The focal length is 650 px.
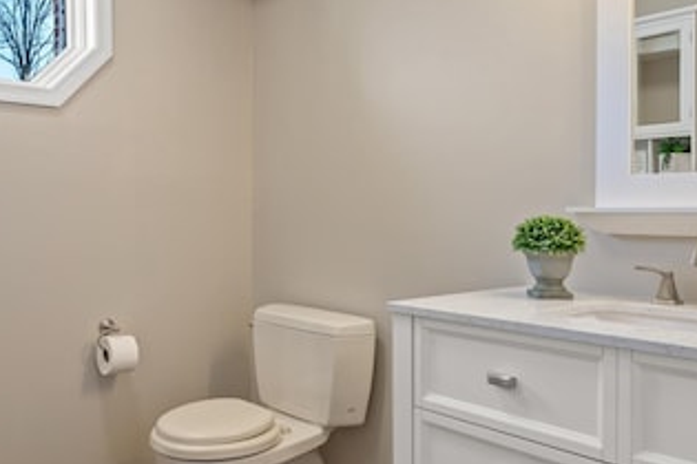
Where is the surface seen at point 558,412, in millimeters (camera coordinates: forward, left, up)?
(1351, -384, -341)

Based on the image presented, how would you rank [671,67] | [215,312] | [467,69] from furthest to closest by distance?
1. [215,312]
2. [467,69]
3. [671,67]

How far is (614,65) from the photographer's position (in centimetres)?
180

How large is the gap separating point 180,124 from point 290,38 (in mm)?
565

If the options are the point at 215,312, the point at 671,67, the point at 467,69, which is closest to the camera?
the point at 671,67

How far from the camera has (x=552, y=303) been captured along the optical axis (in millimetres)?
1662

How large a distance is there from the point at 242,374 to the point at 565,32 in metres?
1.80

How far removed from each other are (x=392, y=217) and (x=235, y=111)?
90cm

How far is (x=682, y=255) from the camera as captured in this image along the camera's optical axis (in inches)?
69.1

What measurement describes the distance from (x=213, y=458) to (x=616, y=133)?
1412 mm

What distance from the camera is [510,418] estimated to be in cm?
142

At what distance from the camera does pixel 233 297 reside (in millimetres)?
2761

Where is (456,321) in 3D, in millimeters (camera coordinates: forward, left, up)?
(1476, -219, -191)

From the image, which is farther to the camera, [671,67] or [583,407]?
[671,67]

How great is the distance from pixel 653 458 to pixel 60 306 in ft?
5.96

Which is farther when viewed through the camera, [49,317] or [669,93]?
[49,317]

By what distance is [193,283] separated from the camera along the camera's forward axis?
261 centimetres

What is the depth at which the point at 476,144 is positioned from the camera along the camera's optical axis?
82.0 inches

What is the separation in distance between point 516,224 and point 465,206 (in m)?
0.17

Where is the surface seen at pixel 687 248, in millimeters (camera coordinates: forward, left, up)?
(1752, -786, -37)

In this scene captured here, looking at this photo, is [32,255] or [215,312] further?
[215,312]

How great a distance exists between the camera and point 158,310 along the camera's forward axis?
249cm

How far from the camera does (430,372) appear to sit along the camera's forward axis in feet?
5.05
